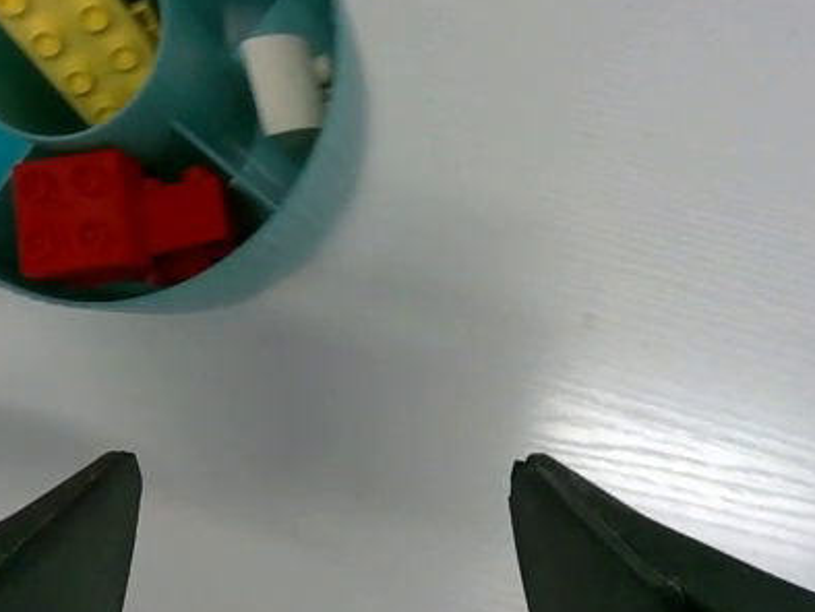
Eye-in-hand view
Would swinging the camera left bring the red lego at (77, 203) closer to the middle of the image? yes
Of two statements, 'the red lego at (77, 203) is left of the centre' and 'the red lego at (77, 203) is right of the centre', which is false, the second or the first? the second
